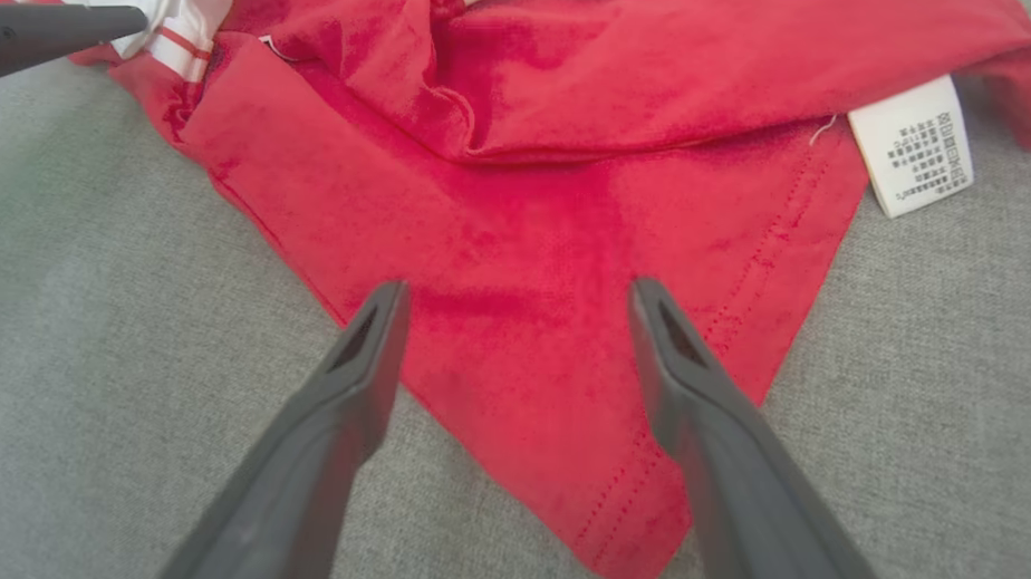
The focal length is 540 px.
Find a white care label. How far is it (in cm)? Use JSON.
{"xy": [916, 142], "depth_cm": 14.5}
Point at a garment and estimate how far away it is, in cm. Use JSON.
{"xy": [548, 140], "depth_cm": 16.1}
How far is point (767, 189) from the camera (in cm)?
14.6
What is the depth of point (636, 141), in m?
0.158
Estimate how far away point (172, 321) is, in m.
0.181
